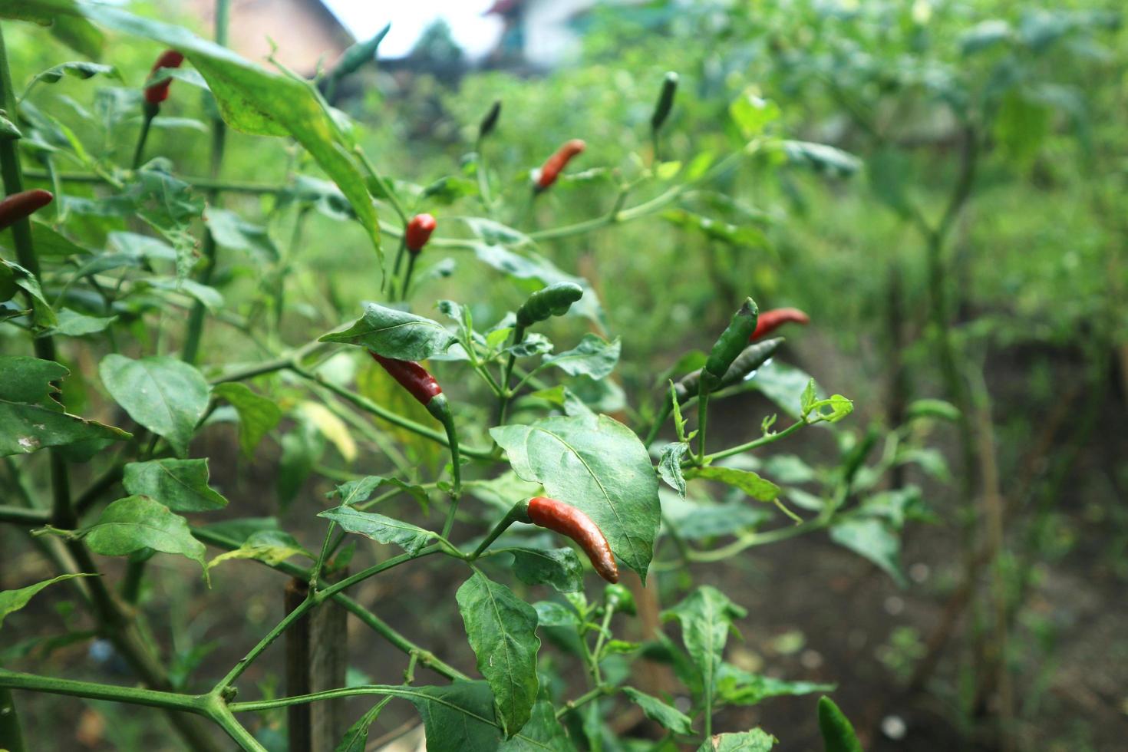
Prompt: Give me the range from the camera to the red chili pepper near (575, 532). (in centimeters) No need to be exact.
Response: About 31 centimetres

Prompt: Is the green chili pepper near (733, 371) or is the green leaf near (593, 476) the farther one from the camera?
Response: The green chili pepper

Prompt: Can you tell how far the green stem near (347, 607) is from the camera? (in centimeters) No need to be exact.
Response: About 37 centimetres

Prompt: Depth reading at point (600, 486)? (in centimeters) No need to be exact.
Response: About 30 centimetres

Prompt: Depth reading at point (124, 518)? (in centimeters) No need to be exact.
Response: About 33 centimetres

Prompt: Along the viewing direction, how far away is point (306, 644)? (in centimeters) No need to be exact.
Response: About 40 centimetres

